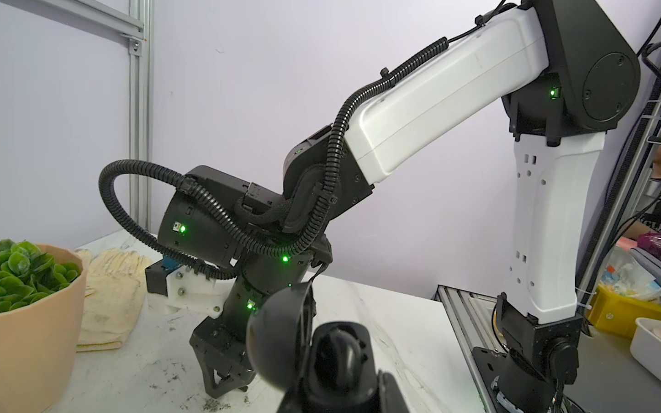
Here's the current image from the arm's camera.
How much further from the lens than the charging case seen at <341, 389> is the spot at pixel <29, 171> (inches)?
Roughly 17.0 inches.

Given 5.6 inches, is the spot at pixel <522, 139> nearer the camera than that? (Y/N)
N.

I'm checking: the spot at pixel <636, 337> further than 9 inches from the camera? (Y/N)
Y.

Of the spot at pixel <650, 380> and the spot at pixel <517, 251>, which one is farther from the camera?
The spot at pixel <650, 380>.

How much distance separates the camera from the spot at pixel <24, 97> (inches)?
Roughly 19.1 inches.

What's the depth of the spot at pixel <81, 11> in this frame (inches)?
Roughly 20.5 inches.

Could you tell me how far apart the spot at pixel <81, 11> and the spot at pixel <24, 97> really are (inches)?
Roughly 6.1 inches.

